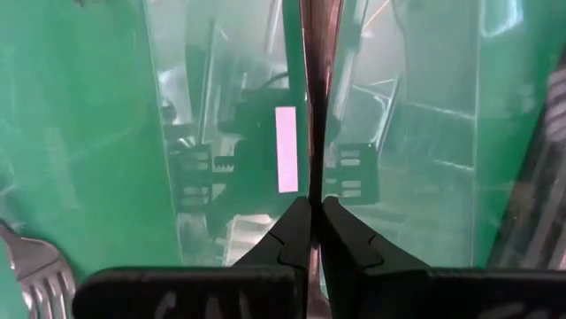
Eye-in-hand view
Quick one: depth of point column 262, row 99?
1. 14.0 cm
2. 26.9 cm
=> 1
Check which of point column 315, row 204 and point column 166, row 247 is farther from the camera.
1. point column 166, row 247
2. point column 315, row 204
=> 1
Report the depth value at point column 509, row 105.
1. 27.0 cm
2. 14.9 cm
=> 2
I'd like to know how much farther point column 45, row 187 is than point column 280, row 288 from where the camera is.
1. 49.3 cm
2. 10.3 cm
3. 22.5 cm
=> 2
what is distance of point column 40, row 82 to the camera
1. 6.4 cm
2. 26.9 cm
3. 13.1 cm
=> 3
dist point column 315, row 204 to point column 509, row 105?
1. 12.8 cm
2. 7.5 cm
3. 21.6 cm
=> 1
